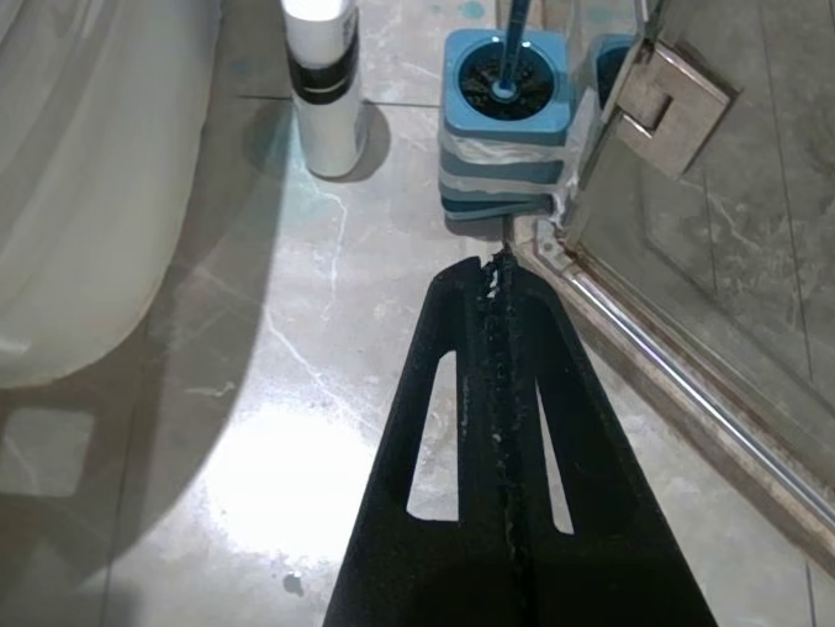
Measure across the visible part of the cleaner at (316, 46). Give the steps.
True size: about 5.5 cm
Edge pixels: (288, 50), (357, 42)
Apparent size = sqrt((357 - 288)^2 + (50 - 42)^2) = 69 px
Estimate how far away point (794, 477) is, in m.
0.64
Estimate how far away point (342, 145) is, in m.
0.73
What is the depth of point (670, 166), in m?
0.49
